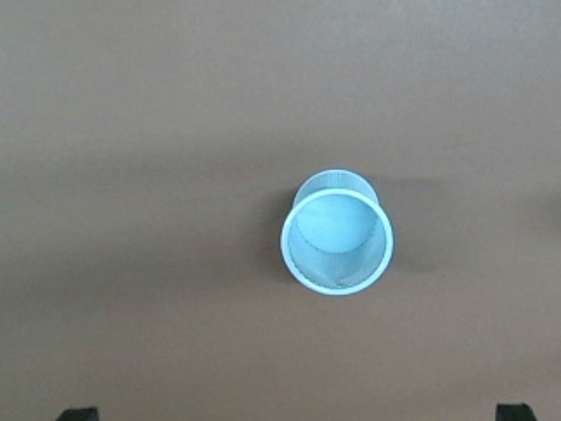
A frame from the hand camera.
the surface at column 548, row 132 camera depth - 60.3 cm
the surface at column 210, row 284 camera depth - 66.5 cm
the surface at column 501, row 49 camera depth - 59.0 cm
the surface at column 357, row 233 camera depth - 62.9 cm
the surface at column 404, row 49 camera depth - 59.8 cm
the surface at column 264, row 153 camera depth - 63.1 cm
